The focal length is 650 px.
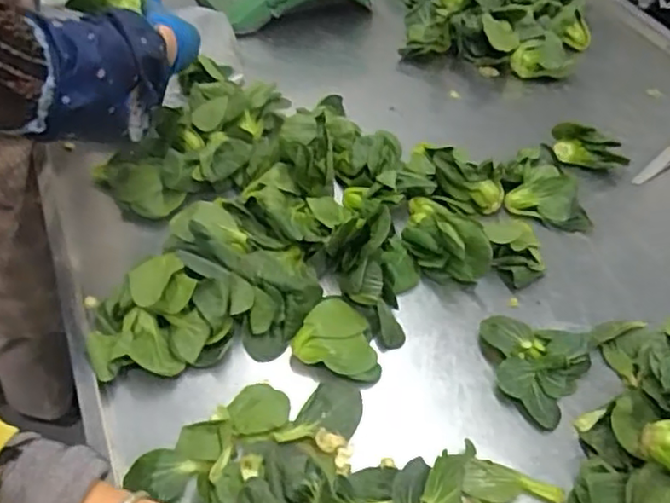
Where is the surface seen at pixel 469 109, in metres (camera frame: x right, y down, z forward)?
(0.217, -0.229, 1.044)

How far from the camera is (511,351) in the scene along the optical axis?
0.681 metres

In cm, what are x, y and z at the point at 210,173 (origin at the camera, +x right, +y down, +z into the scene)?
(-15.7, -9.8, 81.4)

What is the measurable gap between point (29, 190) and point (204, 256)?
307 millimetres

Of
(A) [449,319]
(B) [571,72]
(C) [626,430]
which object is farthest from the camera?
(B) [571,72]

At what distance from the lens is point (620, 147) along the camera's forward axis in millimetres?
922

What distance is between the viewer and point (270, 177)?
2.636ft

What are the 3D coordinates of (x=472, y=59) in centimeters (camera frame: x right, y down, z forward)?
(23.2, -32.4, 109.0)

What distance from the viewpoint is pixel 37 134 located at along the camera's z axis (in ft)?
1.975

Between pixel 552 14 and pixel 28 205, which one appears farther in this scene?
pixel 552 14

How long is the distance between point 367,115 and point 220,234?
366mm

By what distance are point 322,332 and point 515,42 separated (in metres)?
0.661

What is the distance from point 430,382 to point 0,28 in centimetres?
52.3

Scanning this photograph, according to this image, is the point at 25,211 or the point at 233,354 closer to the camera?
the point at 233,354

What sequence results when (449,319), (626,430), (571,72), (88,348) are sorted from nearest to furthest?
1. (626,430)
2. (88,348)
3. (449,319)
4. (571,72)

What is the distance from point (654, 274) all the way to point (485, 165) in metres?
0.247

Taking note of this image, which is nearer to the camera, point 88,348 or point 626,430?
point 626,430

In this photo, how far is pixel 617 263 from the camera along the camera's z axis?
81.5 centimetres

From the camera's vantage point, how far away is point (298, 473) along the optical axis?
58.2 centimetres

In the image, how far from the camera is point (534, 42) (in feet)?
3.451

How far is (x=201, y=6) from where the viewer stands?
1.132 m

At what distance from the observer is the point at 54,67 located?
57.5cm

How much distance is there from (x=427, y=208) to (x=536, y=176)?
154 mm
